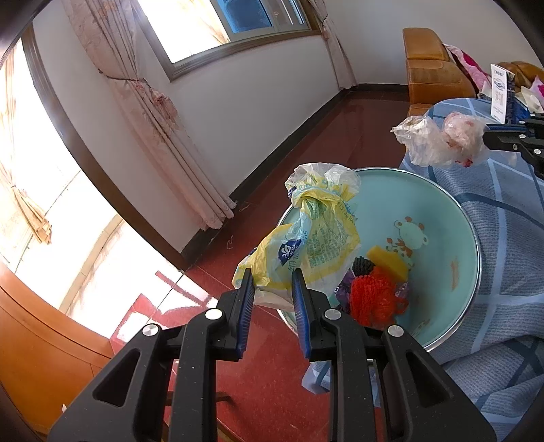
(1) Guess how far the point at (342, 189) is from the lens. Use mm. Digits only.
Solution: 156
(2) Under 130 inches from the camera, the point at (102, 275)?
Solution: yes
